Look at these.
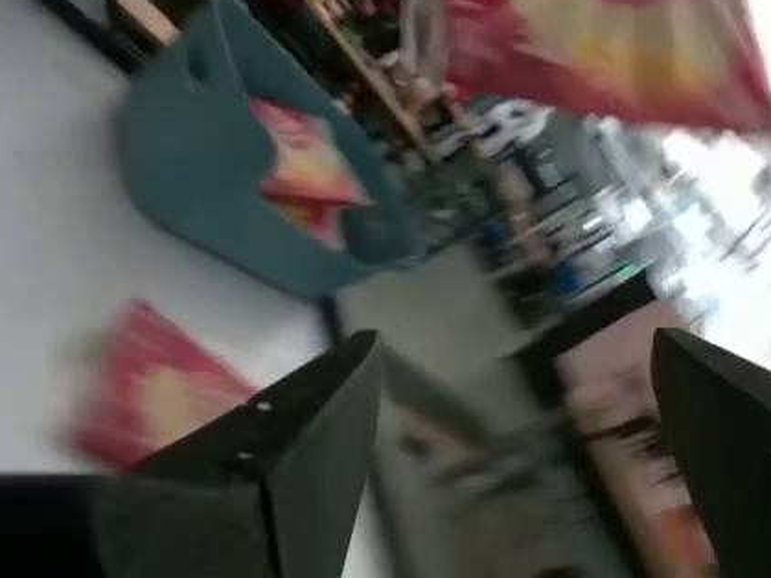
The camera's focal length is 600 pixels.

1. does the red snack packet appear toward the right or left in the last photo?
Left.
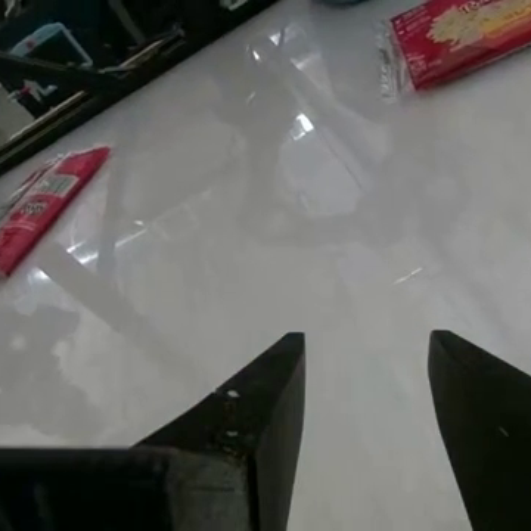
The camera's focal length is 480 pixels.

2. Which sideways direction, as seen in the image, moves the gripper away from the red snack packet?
Left.
